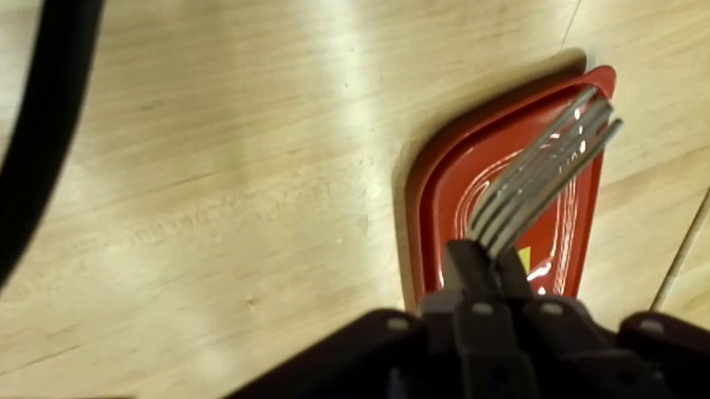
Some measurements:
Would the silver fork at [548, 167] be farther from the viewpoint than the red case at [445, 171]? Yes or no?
No
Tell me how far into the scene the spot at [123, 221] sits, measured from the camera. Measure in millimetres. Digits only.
222
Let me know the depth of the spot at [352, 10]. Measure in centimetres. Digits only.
21.7
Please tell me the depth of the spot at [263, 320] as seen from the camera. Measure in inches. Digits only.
11.3
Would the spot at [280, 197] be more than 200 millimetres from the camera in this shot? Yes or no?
Yes
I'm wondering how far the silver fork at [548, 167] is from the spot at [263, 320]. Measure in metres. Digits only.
0.173
